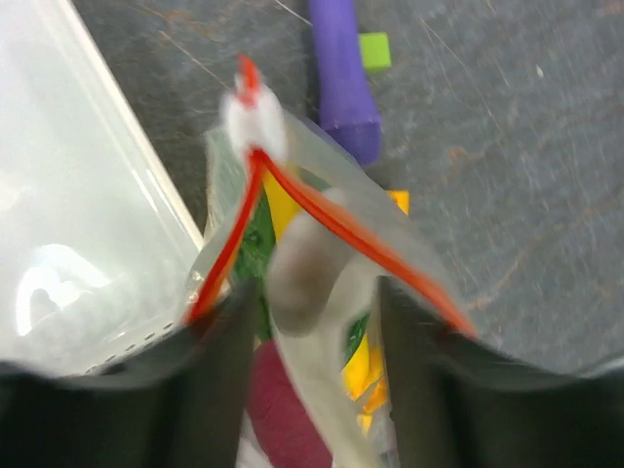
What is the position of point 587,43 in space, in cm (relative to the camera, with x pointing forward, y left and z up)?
(41.3, -27.8, 19.2)

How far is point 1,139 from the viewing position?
0.924ft

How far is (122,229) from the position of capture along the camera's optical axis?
309mm

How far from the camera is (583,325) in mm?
457

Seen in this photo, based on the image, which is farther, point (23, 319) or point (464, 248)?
point (464, 248)

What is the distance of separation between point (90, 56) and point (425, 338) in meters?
0.293

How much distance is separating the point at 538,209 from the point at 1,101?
0.460 metres

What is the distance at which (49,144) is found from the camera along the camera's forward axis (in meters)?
0.290

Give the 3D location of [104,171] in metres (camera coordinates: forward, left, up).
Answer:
(0.301, 0.146, 0.044)

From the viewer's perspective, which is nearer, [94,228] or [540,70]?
[94,228]

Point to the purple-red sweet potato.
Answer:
[279,414]

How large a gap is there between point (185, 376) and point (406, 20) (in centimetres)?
36.4

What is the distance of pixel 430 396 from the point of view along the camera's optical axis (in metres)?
0.077

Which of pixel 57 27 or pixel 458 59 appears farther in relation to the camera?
pixel 458 59

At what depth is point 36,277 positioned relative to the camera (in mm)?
297

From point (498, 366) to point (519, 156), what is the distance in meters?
0.385

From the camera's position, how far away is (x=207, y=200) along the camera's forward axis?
1.069 ft

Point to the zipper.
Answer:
(347,229)

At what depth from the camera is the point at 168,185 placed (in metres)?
0.239
